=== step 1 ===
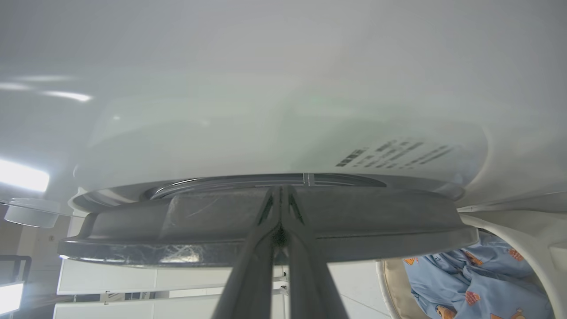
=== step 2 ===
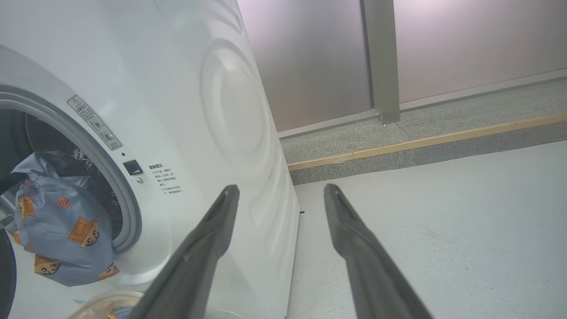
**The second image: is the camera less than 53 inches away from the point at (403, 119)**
yep

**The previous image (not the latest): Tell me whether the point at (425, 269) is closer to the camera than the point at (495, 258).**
nope

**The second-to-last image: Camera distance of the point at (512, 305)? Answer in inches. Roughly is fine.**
11 inches

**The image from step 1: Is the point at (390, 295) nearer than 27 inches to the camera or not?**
yep

